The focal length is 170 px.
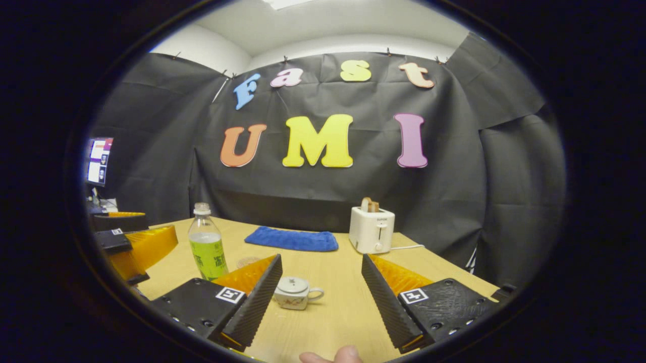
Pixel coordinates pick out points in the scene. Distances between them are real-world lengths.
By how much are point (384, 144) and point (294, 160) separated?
447 mm

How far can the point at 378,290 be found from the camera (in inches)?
3.42

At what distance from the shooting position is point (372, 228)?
19.11 inches

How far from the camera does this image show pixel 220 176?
84.1 centimetres

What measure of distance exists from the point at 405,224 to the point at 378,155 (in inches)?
15.79

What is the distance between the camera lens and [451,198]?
60.6cm

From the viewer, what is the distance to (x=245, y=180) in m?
0.817

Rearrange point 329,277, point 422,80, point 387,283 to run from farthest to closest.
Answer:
1. point 422,80
2. point 329,277
3. point 387,283

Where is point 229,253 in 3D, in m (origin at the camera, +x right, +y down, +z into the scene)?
(-0.303, 0.241, 0.400)

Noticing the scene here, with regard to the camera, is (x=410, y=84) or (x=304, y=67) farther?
(x=304, y=67)

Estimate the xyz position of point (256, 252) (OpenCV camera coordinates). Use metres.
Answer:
(-0.223, 0.244, 0.447)

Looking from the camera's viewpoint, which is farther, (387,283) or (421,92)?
(421,92)

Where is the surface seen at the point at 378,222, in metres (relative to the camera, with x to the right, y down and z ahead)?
(0.169, 0.131, 0.482)

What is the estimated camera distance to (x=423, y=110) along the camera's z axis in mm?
639

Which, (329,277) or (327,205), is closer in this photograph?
(329,277)

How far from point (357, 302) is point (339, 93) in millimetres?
1039

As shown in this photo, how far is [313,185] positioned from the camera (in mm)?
760

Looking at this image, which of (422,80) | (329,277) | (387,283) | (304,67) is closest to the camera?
(387,283)

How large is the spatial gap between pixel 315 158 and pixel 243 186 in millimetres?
443

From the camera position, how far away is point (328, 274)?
358 millimetres

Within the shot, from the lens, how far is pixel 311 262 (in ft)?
1.392

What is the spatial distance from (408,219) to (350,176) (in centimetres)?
37.1

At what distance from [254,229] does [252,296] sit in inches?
27.77
